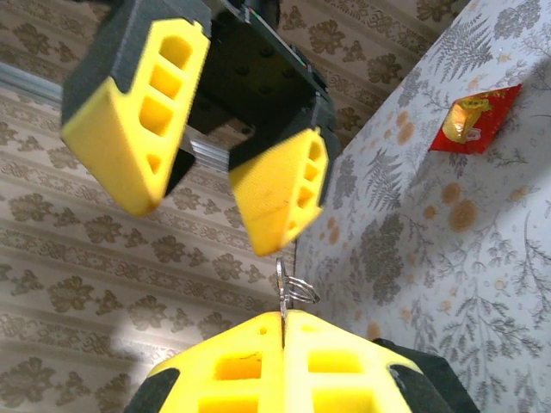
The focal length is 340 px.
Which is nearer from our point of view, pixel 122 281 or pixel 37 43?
pixel 122 281

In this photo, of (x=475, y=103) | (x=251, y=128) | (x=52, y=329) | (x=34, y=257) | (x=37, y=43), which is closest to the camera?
(x=251, y=128)

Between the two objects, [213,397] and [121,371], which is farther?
[121,371]

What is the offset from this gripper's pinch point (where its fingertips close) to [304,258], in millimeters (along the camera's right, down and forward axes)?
(58, 85, 688)

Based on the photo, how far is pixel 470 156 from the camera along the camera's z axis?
41.7cm

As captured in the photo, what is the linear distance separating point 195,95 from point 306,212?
0.258ft

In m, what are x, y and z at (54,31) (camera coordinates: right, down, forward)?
(-0.458, -0.360, 0.680)

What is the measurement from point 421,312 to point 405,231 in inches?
4.82

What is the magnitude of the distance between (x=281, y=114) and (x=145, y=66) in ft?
0.295

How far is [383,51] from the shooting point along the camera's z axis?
652 millimetres

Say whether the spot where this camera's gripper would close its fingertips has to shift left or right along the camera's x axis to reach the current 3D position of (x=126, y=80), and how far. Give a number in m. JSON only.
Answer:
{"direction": "left", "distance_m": 0.044}

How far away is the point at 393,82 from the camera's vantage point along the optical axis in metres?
0.700

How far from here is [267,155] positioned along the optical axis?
17.3cm

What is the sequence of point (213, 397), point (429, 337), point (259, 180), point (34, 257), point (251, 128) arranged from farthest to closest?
point (34, 257)
point (429, 337)
point (251, 128)
point (259, 180)
point (213, 397)

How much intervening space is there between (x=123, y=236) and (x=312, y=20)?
0.567m

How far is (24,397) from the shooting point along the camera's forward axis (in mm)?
495

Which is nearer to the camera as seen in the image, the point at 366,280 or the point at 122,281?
the point at 366,280

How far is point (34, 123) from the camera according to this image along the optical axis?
739 mm

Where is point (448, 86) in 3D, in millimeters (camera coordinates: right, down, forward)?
(257, -183, 503)

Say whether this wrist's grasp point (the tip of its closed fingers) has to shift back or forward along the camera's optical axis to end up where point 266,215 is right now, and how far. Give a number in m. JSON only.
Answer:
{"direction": "forward", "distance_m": 0.064}

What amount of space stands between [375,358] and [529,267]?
0.321 metres

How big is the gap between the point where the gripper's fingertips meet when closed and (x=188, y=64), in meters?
0.089

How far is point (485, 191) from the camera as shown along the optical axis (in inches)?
14.87

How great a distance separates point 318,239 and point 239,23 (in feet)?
2.094

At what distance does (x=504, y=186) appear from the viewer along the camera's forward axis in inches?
14.08

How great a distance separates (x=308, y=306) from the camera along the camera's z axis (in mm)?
680

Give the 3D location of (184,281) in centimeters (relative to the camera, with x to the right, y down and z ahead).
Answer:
(-19.5, 15.6, 69.7)
